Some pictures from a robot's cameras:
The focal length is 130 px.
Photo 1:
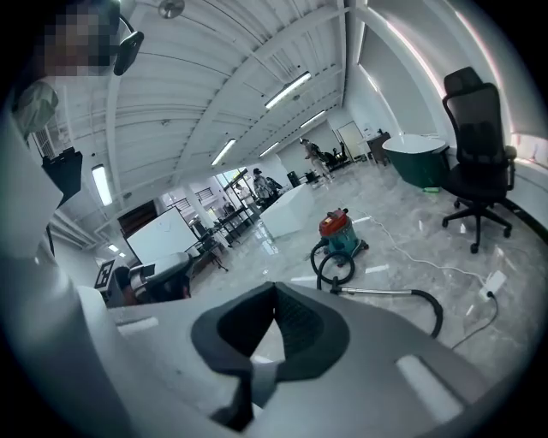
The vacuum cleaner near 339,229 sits 106 cm from the camera.
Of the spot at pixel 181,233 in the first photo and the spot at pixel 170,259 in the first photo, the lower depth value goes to the spot at pixel 170,259 in the first photo.
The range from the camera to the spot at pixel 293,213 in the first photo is 233 cm.
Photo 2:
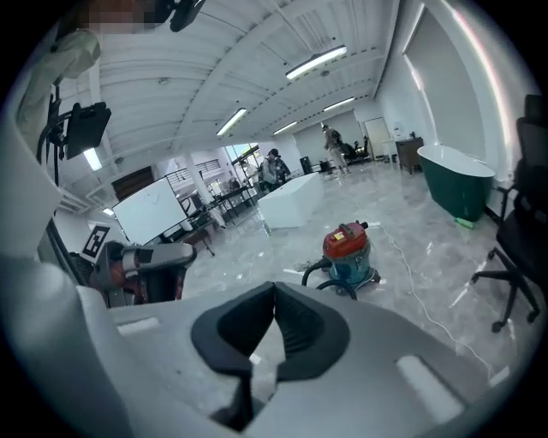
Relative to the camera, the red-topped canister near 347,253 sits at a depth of 70 cm.
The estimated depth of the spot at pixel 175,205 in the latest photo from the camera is 208 cm.
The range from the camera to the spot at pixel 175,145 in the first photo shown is 227 cm.
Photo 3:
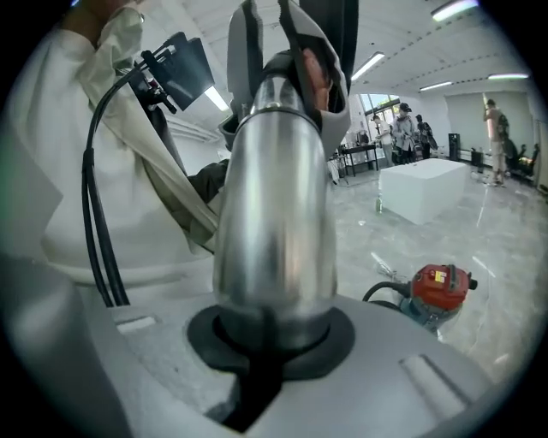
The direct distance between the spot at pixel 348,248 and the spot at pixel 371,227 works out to 48 cm.
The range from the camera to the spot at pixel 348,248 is 127 cm.
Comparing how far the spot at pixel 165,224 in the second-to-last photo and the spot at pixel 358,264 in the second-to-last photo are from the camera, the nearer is the spot at pixel 358,264 in the second-to-last photo.
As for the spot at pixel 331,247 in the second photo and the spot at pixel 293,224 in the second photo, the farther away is the spot at pixel 293,224 in the second photo.
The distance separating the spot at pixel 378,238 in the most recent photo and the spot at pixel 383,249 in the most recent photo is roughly 19 cm.
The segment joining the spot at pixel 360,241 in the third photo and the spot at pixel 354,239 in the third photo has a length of 8 cm.
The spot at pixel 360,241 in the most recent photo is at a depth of 129 cm.
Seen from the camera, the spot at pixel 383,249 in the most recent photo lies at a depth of 106 cm.
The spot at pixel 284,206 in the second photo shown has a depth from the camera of 202 cm.
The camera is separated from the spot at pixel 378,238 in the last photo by 122 cm.
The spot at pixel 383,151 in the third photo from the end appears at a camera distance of 258 cm.
